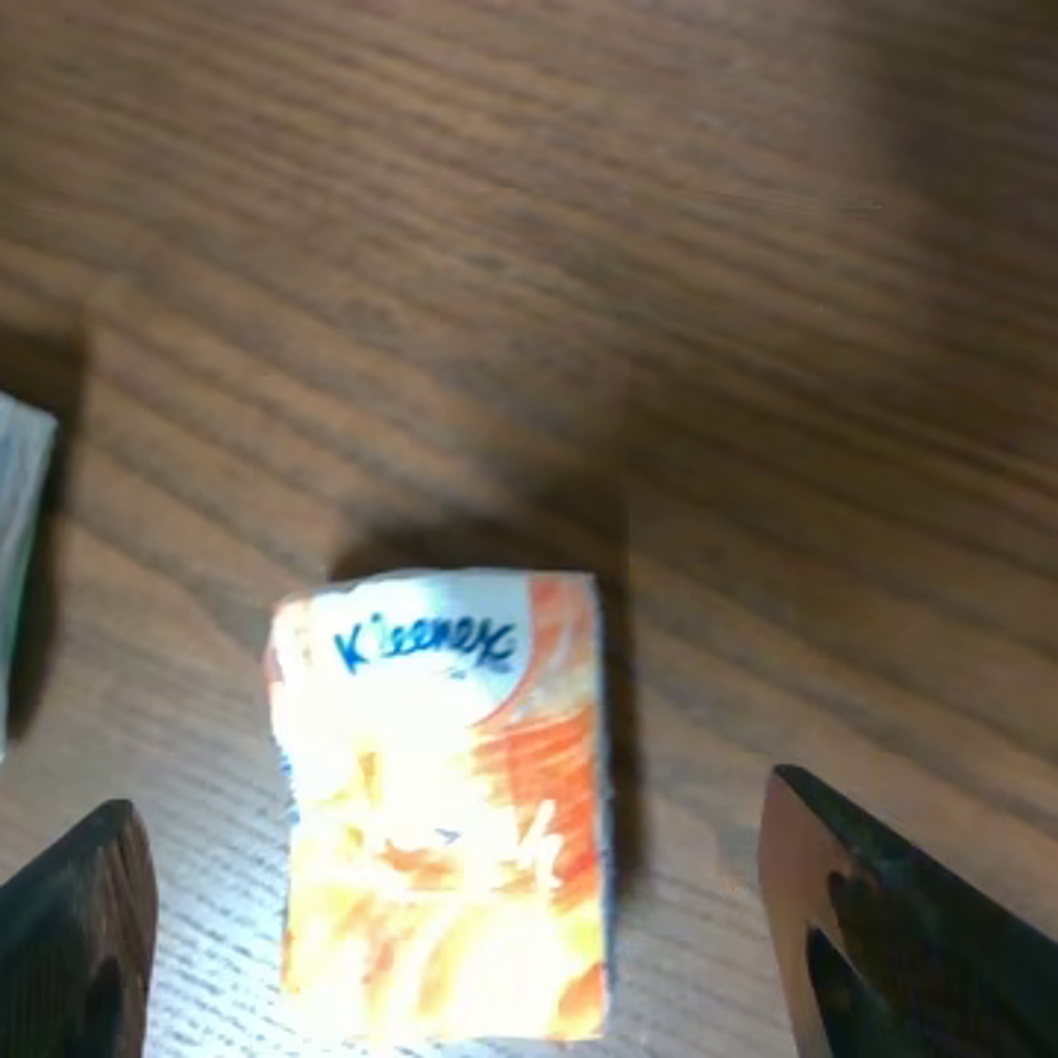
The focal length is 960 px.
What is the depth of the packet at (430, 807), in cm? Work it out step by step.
Real size ≈ 5.0 cm
Edges: (295, 814), (603, 800)
Size in pixels = √((603 − 295)² + (814 − 800)²) = 308 px
Distance = focal length × real size / size in pixels = 960 × 5.0 / 308 = 15.6 cm
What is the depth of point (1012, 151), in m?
0.174
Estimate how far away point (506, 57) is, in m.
0.191
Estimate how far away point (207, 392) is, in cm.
19.4
